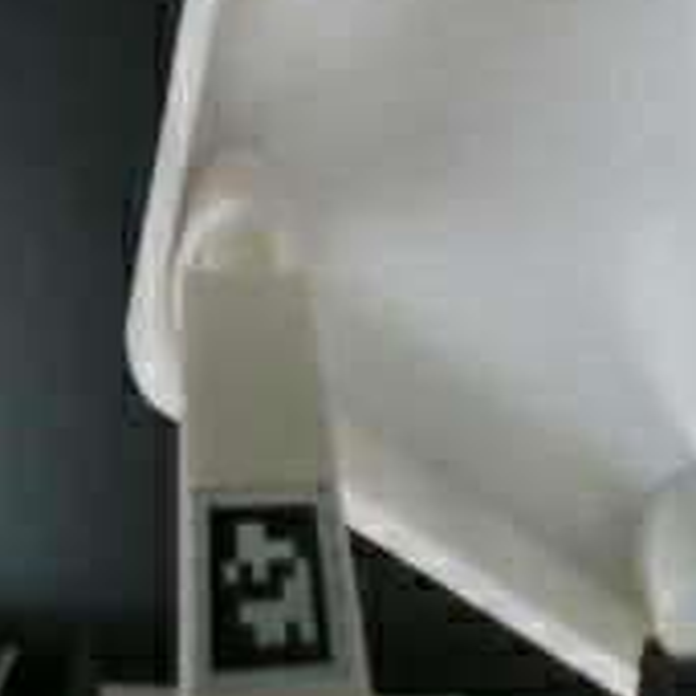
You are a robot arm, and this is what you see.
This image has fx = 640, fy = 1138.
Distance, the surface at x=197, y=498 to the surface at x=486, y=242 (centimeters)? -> They're about 11.2 cm apart.
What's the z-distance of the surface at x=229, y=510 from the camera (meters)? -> Depth: 0.120 m.
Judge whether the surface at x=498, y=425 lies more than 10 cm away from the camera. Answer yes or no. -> yes
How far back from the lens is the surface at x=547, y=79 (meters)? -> 0.188 m, roughly.
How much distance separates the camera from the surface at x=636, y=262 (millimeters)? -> Approximately 205 mm.
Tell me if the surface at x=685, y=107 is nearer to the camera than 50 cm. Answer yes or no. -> yes
